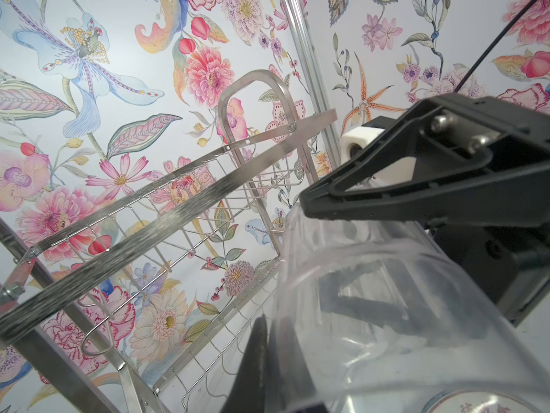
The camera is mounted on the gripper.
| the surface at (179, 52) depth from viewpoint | 19.7 inches |
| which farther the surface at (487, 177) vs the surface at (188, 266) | the surface at (188, 266) |
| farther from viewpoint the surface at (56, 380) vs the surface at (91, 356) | the surface at (91, 356) |
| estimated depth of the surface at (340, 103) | 27.8 inches |
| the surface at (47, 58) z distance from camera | 14.8 inches |
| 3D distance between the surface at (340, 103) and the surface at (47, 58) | 26.3 inches |
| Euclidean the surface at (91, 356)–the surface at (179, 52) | 23.3 inches |
